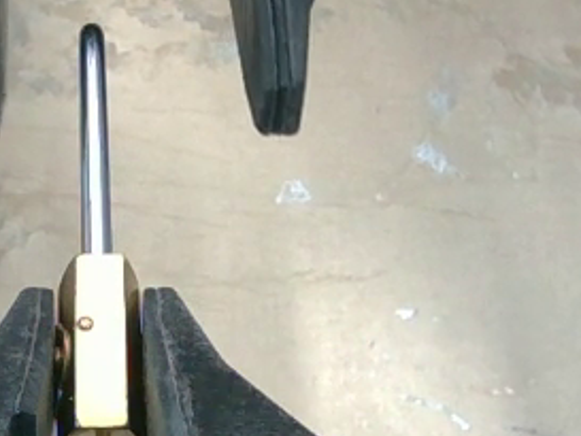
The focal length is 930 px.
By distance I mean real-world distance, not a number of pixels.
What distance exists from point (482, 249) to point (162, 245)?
152mm

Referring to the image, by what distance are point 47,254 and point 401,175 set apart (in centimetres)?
18.4

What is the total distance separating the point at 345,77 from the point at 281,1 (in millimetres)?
359

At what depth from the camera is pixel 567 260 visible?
17.51 inches

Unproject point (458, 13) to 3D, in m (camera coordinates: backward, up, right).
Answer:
(-0.532, 0.112, 0.089)

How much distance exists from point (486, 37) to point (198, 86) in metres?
0.156

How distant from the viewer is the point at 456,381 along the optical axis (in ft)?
1.371

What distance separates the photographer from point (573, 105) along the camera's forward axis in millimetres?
491

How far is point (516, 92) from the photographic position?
0.499 metres

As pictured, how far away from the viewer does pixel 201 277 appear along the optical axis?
0.455 meters

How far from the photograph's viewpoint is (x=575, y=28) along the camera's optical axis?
0.519 meters

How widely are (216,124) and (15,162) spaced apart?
11.5cm

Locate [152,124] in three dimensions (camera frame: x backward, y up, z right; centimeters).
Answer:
(-51.1, 5.2, -7.8)

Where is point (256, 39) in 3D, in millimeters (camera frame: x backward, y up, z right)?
(-164, 31, -7)

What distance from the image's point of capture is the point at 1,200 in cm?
49.2

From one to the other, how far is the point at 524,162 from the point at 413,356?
0.116 m

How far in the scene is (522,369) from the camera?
1.375ft

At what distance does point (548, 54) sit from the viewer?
0.511m
